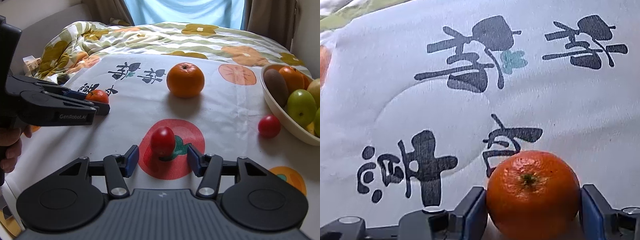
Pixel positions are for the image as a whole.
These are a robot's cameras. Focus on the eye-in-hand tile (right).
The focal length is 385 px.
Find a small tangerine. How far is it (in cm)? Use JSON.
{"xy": [532, 196], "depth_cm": 13.5}
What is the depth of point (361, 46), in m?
0.26
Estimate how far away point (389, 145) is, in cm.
19.8
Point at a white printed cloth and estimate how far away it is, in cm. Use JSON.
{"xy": [592, 91], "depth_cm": 21.4}
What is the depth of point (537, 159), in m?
0.14
